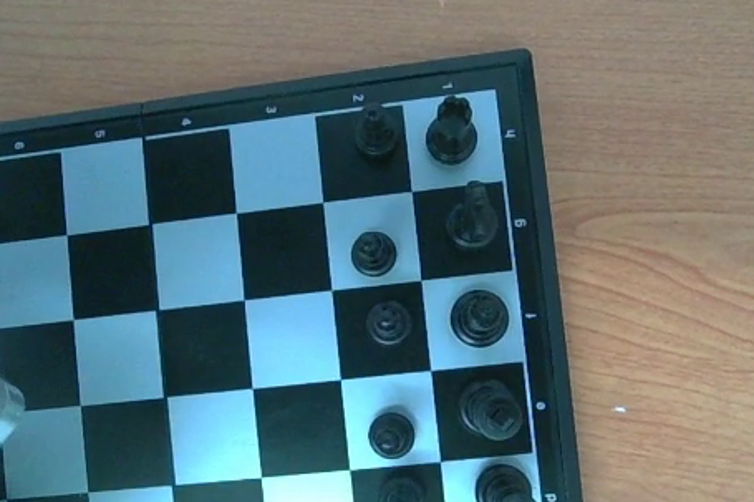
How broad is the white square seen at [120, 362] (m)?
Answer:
about 0.031 meters
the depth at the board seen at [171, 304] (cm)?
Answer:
about 23.4 centimeters
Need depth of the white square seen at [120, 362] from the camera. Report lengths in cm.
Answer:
about 23.5 centimeters
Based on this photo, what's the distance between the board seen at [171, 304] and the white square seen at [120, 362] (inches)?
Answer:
about 1.1 inches
